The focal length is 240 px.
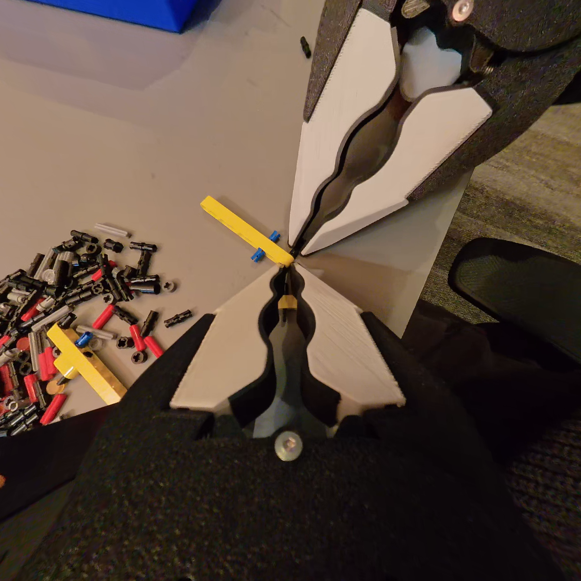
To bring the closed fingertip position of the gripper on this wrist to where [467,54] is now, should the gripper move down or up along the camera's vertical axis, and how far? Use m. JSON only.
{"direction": "up", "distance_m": 0.074}

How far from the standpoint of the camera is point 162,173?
0.173 metres

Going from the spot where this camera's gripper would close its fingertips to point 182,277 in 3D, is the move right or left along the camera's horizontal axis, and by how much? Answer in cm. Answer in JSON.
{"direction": "left", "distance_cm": 6.9}

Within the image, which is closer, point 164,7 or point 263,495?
point 263,495

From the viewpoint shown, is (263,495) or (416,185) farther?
(416,185)

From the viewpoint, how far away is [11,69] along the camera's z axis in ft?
0.652

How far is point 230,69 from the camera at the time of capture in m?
0.192

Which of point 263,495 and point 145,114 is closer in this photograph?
point 263,495

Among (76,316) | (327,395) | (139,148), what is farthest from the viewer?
(139,148)

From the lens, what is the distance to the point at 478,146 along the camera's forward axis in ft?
0.321

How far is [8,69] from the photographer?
19.9 cm

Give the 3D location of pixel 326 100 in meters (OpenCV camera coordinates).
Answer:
(0.016, -0.083, 0.106)

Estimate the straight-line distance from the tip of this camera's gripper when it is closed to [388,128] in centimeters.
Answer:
12.6

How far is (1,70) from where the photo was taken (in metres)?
0.199

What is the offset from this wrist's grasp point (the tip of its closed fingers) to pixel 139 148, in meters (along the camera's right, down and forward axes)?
(-0.111, -0.090, 0.026)

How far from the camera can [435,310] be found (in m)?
0.309

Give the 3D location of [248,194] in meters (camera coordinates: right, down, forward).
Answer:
(-0.029, -0.066, 0.167)

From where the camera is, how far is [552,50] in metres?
0.081

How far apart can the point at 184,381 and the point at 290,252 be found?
104mm

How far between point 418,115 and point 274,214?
0.092 metres

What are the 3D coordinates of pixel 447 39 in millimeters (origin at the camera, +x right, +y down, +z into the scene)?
(61, -97, 94)

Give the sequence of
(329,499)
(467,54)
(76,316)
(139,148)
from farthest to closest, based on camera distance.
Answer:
1. (139,148)
2. (76,316)
3. (467,54)
4. (329,499)

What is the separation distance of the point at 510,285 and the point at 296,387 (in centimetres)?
23.9

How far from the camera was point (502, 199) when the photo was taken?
0.950m

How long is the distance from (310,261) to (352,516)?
0.127 meters

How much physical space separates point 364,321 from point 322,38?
114 mm

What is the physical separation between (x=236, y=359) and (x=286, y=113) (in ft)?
0.611
